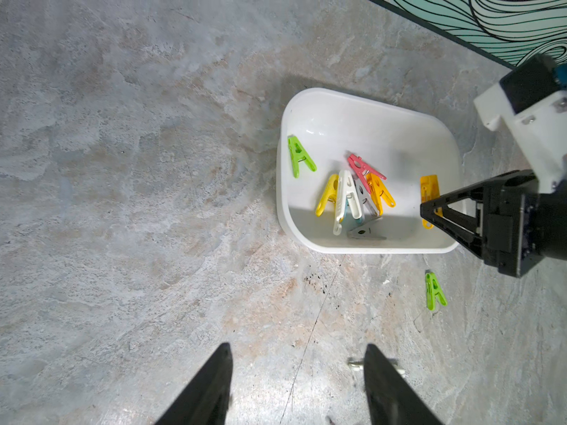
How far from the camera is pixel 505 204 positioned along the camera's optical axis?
0.16 m

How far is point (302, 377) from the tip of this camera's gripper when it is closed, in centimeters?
21.2

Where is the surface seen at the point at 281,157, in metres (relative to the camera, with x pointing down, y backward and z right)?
(-0.049, -0.230, -0.002)

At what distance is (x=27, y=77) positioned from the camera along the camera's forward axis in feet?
0.79

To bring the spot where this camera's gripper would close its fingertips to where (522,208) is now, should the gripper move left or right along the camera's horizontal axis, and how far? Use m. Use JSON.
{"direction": "right", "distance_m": 0.161}

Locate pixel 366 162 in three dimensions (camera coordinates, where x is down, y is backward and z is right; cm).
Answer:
(-6.7, -33.5, 11.9)

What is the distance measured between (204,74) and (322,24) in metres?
0.20

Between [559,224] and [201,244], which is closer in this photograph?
[559,224]

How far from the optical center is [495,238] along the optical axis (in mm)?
173

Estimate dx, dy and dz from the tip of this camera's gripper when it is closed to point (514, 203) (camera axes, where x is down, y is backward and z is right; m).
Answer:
(-0.058, -0.066, 0.159)

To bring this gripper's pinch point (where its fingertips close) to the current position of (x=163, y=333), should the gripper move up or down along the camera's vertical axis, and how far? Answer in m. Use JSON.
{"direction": "down", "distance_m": 0.059}

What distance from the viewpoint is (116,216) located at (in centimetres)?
24.3

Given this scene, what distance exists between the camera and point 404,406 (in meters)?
0.06

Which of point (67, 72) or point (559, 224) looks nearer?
point (559, 224)

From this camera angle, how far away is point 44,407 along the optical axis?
0.21 m

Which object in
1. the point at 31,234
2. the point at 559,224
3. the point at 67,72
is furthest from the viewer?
the point at 67,72

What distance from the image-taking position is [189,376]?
9.36 inches

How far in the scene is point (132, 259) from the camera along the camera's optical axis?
9.49 inches

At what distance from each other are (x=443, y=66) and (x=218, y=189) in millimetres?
452

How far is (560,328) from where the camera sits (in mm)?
402

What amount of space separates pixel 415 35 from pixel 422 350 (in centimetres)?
48.4

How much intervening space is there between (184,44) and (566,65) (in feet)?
1.14

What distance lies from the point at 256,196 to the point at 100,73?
0.20m

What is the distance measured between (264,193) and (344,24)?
28.9 centimetres

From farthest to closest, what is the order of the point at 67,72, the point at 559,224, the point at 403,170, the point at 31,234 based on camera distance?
the point at 403,170 > the point at 67,72 > the point at 31,234 > the point at 559,224

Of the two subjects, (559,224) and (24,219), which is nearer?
(559,224)

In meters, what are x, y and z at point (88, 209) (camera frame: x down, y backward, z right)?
(-0.002, -0.238, -0.184)
